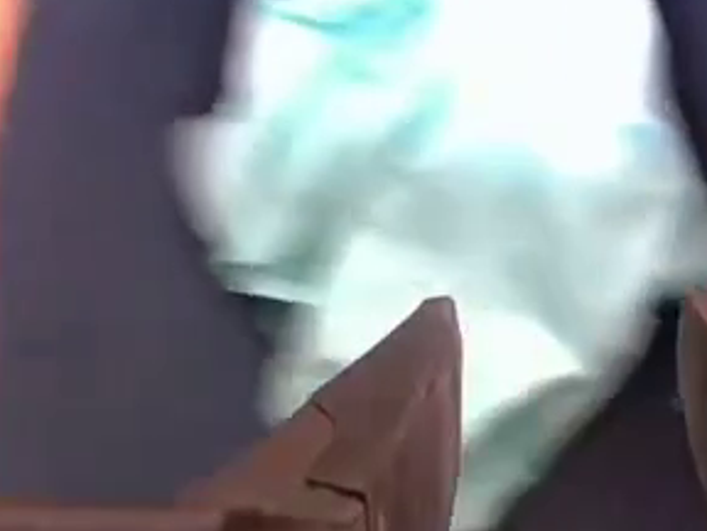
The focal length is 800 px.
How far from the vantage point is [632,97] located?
1.145 feet

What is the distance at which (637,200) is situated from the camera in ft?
1.162

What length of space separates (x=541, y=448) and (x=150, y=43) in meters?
0.276

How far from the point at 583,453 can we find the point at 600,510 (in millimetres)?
31

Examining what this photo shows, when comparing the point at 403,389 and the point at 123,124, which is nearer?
the point at 403,389

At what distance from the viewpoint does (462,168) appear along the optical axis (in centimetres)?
38.0

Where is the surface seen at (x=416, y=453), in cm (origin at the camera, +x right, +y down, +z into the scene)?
(0.6, 1.8, 7.8)

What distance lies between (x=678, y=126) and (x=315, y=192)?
0.587 ft

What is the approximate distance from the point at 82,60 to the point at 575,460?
31.4 centimetres

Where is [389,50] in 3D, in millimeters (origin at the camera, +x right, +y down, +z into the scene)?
(18, -105, 385)

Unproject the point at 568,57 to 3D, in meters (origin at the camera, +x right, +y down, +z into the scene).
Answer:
(0.100, -0.097, 0.356)

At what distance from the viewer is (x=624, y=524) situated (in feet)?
1.380

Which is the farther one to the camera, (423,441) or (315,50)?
(315,50)

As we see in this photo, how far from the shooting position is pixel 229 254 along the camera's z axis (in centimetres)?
39.2

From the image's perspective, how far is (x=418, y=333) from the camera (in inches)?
3.60

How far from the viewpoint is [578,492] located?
16.79 inches

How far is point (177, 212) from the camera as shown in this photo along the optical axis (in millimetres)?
372

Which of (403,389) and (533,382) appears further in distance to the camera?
(533,382)

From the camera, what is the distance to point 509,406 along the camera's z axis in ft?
1.245

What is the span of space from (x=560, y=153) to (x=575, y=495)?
0.190 meters

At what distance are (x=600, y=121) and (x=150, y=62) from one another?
0.670ft
